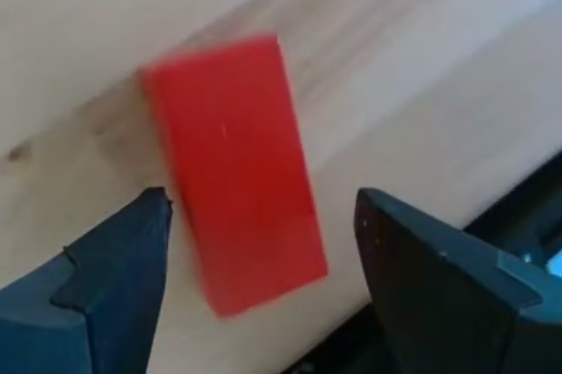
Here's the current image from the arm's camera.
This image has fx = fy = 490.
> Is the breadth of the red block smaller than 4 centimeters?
Yes.
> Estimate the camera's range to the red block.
Somewhere near 11.0 centimeters.
